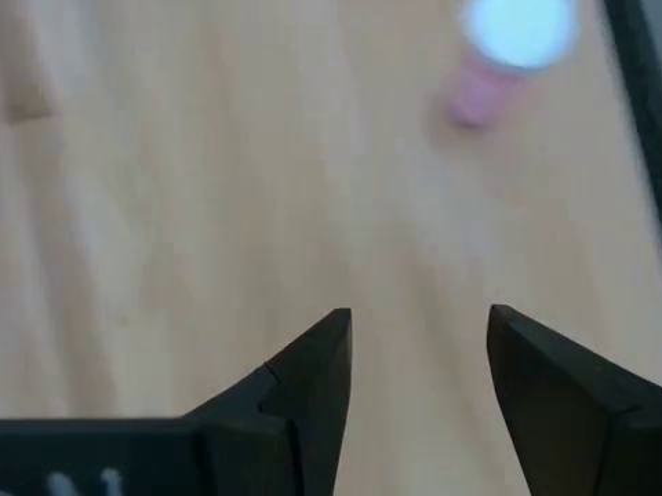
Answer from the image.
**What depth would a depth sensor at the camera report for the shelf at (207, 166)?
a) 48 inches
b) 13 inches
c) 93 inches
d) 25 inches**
b

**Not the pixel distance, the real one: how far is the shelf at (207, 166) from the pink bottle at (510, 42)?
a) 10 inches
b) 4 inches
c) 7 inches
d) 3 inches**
a

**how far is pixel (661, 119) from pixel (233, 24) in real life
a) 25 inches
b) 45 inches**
a

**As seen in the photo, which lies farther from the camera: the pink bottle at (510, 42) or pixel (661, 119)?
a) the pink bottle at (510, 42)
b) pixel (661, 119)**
b

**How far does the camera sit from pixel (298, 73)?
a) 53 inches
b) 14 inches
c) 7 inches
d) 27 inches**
c

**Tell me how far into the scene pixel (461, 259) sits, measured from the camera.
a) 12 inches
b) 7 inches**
b

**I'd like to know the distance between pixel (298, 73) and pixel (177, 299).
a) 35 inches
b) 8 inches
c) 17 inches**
b

